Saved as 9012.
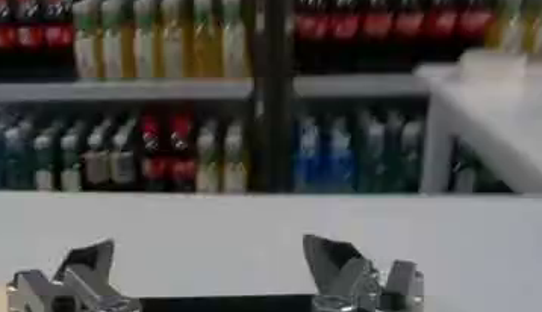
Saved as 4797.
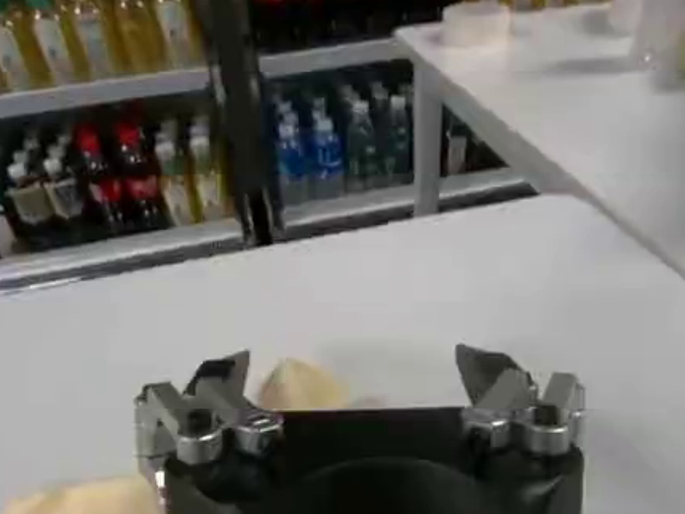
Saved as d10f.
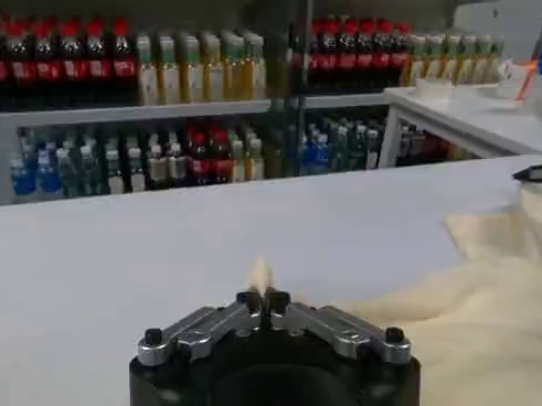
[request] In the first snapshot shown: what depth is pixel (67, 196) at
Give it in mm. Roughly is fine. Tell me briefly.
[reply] I'd estimate 467 millimetres.
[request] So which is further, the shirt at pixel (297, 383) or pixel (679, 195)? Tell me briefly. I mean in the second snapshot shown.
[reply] Pixel (679, 195) is farther.
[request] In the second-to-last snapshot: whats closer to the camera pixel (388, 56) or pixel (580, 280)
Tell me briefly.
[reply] Pixel (580, 280), it seems.
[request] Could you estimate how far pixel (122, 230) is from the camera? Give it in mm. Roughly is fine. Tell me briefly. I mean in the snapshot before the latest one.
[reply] 1128 millimetres, roughly.
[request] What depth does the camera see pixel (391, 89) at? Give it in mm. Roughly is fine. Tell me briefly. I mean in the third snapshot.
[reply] Somewhere near 1189 millimetres.
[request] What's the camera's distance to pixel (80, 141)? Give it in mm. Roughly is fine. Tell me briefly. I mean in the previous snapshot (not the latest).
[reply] Pixel (80, 141) sits about 1042 millimetres away.
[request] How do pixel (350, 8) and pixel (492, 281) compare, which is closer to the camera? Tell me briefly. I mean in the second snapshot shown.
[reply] It looks like pixel (492, 281) is nearer.
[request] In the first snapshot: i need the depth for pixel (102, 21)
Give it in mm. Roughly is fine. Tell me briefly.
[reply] Roughly 1180 millimetres.
